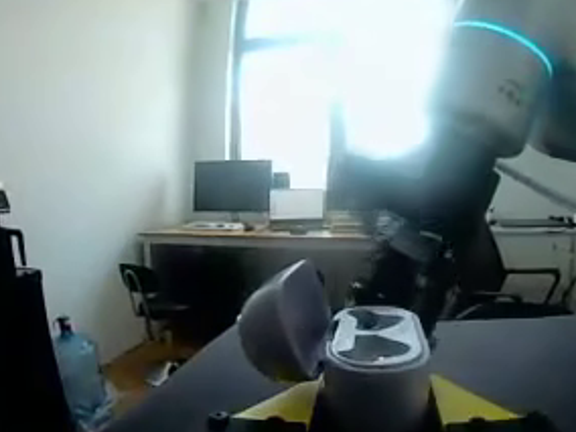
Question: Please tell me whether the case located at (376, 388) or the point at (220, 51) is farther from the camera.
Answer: the point at (220, 51)

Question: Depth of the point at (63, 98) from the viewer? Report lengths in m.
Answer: about 1.895 m

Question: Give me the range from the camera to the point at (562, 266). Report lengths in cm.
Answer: about 201.4 cm

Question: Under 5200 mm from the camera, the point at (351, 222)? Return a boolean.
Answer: true

